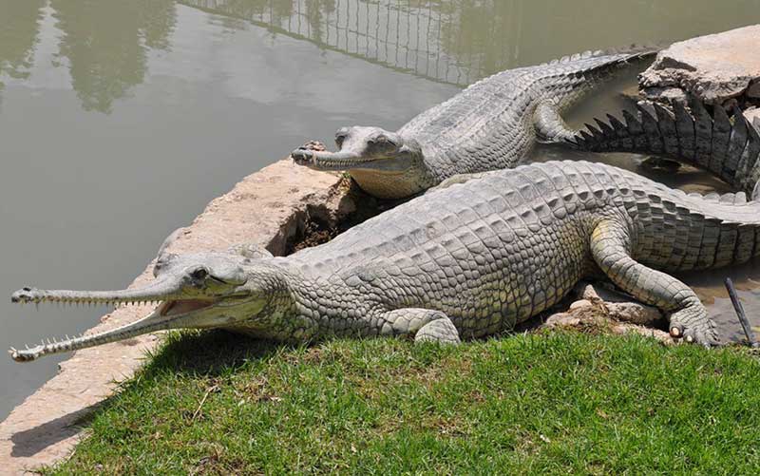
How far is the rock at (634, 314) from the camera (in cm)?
560.9
